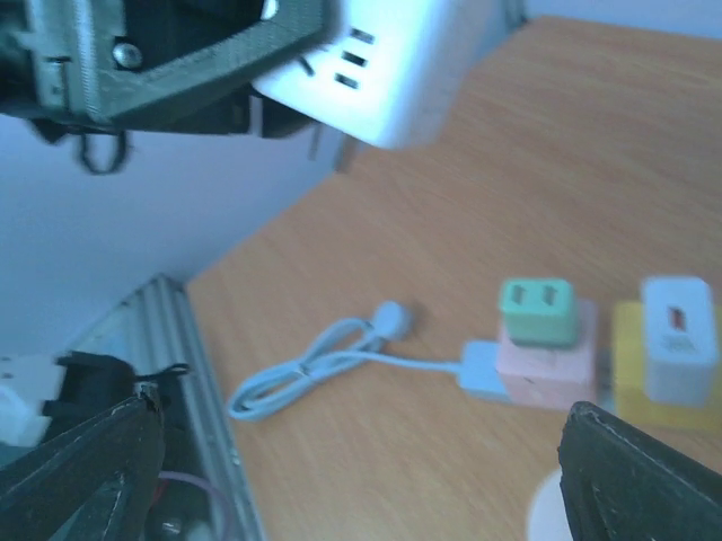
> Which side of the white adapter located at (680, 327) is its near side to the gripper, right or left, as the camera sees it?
left
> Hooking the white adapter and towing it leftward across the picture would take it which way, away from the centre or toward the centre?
toward the centre
